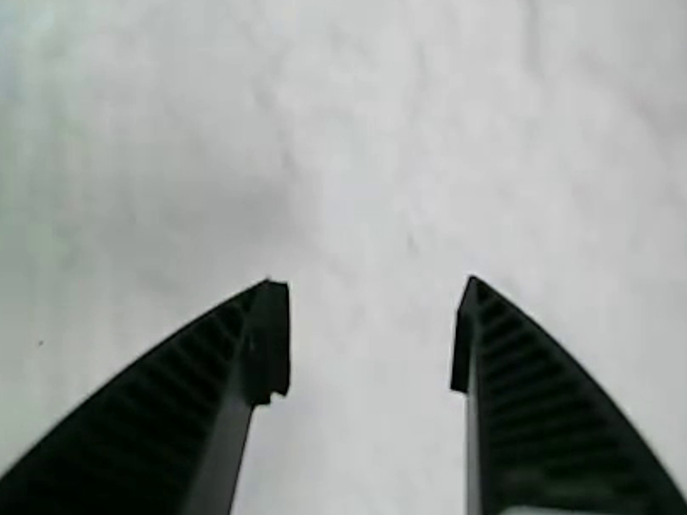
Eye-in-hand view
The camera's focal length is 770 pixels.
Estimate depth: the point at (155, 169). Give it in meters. 0.174
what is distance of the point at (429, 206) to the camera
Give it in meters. 0.174
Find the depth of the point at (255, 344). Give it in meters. 0.122
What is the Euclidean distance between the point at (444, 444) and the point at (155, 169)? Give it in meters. 0.091
